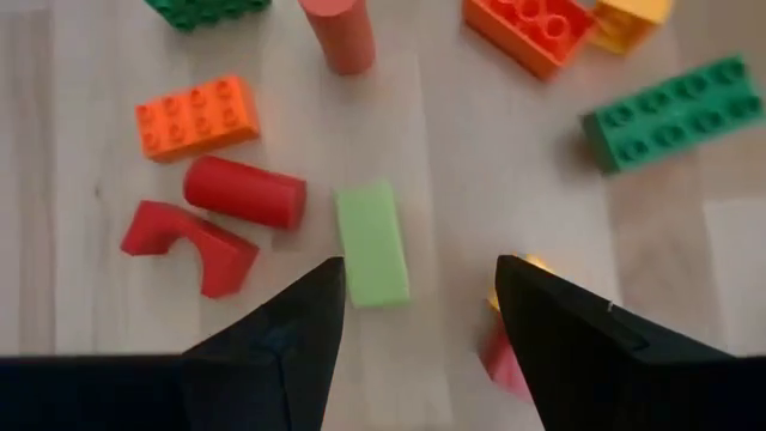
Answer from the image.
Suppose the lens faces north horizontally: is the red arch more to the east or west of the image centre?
West

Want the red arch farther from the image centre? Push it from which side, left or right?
Right

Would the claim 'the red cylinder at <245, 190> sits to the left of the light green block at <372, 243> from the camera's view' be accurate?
Yes

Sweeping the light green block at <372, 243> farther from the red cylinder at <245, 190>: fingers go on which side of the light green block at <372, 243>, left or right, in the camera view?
Left

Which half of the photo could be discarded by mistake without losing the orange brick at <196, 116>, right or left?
Right

